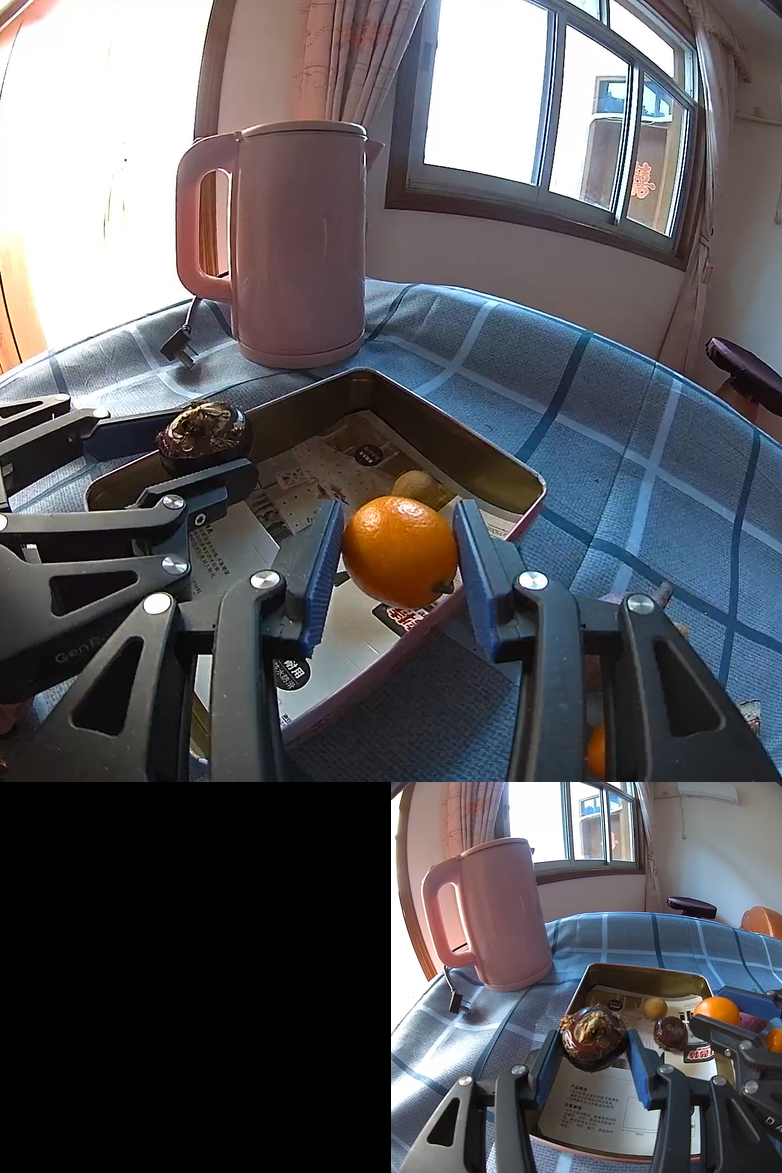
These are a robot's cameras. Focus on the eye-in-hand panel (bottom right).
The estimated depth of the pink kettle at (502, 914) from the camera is 0.224 m.
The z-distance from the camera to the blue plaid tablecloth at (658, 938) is 0.341 m.
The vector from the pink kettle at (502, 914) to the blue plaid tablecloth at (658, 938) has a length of 0.283 m.
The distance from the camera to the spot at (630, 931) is 0.352 m.
